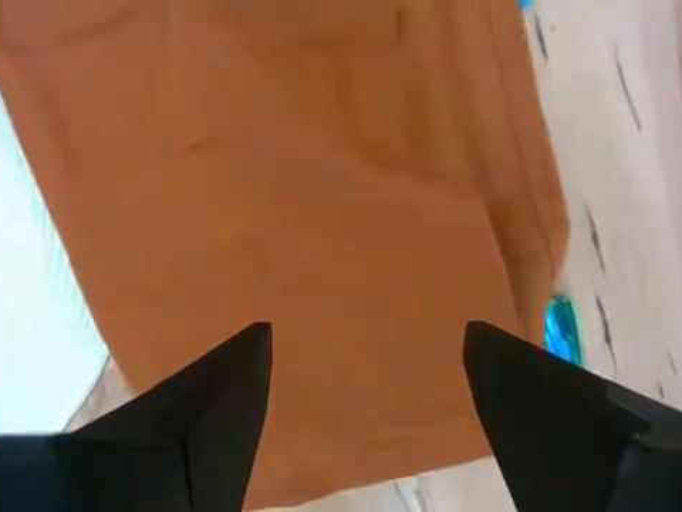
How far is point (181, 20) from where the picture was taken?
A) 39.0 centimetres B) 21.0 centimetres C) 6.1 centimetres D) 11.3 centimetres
B)
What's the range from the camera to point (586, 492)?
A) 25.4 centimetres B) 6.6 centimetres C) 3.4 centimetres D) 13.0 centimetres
B)
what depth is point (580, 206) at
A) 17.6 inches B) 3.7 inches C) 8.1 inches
C)
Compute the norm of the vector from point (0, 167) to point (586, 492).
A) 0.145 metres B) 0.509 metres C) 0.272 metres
C)
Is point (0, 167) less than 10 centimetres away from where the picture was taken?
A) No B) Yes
A)
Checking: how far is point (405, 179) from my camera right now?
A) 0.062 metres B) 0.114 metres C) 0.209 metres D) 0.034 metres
C)
